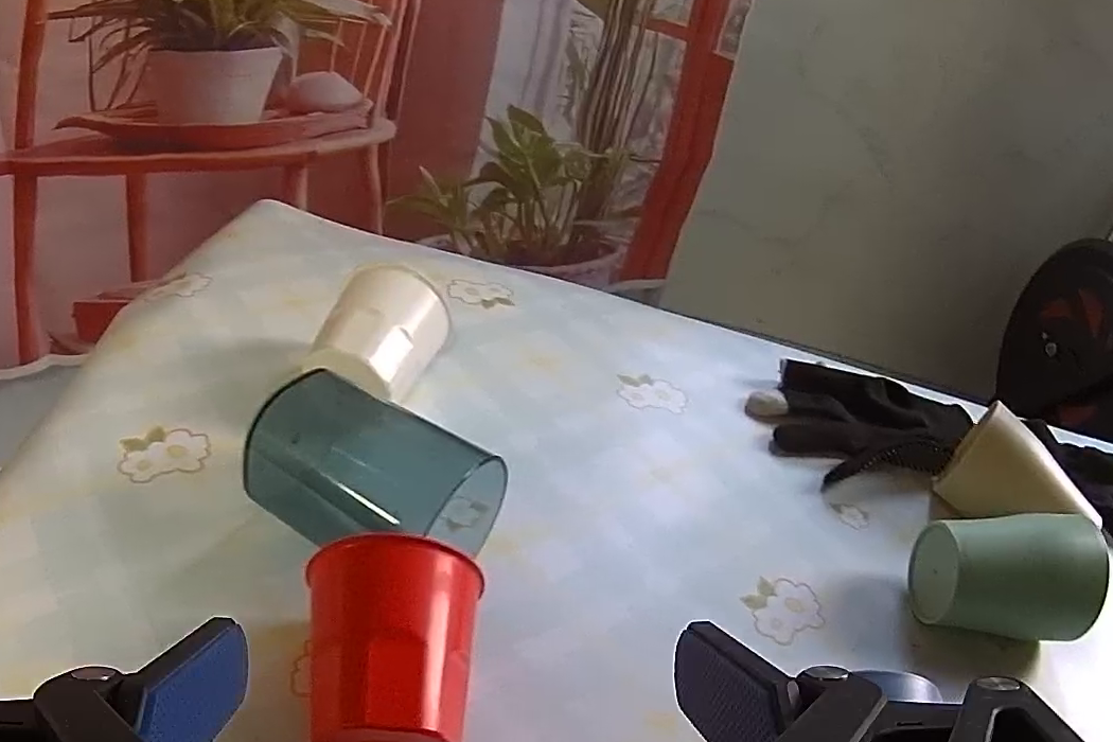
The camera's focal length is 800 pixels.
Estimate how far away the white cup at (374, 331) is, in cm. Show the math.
Real span ≈ 5.8 cm
Opposite edges: (332, 307), (430, 363)
Span in the image = √((430 − 332)² + (363 − 307)²) = 113 px
Distance = focal length × real span ÷ span in the image = 800 × 5.8 ÷ 113 = 41.1 cm
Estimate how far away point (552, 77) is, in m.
0.915
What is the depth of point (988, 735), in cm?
7.4
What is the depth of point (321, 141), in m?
0.849
